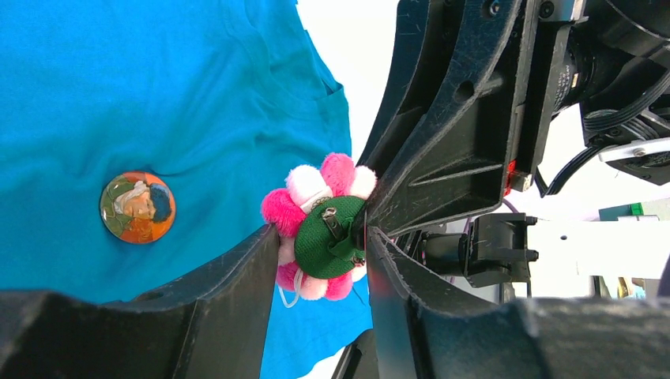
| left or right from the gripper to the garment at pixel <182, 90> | left |
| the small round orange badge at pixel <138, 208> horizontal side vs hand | left |
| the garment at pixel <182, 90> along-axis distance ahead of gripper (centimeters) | 12.0 |
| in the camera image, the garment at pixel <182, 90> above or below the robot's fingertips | above |
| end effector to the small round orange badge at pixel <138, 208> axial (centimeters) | 3.7 |
